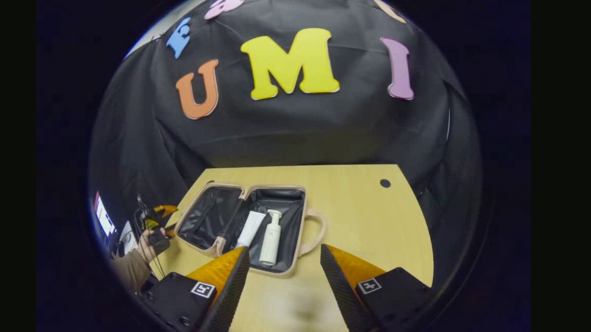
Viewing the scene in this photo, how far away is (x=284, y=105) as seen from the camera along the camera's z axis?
64.9cm

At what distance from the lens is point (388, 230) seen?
1.425 feet

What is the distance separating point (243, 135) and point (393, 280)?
30.56 inches

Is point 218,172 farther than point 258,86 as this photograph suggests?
Yes

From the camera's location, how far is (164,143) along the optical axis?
31.94 inches

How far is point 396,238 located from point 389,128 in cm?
49.6

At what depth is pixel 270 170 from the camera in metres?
0.802

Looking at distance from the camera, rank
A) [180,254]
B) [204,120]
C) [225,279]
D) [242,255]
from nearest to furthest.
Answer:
[225,279]
[242,255]
[180,254]
[204,120]

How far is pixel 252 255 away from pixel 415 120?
0.861 m

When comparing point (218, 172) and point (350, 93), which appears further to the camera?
point (218, 172)

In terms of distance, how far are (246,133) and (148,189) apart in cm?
73.8

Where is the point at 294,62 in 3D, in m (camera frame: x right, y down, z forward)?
(0.006, -0.450, 0.531)

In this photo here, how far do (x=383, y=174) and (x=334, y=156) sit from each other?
0.795ft

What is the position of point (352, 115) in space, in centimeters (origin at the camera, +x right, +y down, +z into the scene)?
(22.8, -23.7, 63.0)

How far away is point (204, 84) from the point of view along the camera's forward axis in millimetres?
619

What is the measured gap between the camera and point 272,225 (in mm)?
455

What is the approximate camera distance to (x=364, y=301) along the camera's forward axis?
2.22 inches

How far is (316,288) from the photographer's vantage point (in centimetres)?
32.1

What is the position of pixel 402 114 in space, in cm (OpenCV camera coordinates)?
(45.0, -26.3, 58.6)

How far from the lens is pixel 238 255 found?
0.119 metres

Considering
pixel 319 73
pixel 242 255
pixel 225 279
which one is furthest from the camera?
pixel 319 73

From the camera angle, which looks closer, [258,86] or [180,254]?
[180,254]

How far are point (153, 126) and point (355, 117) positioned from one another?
1.121m
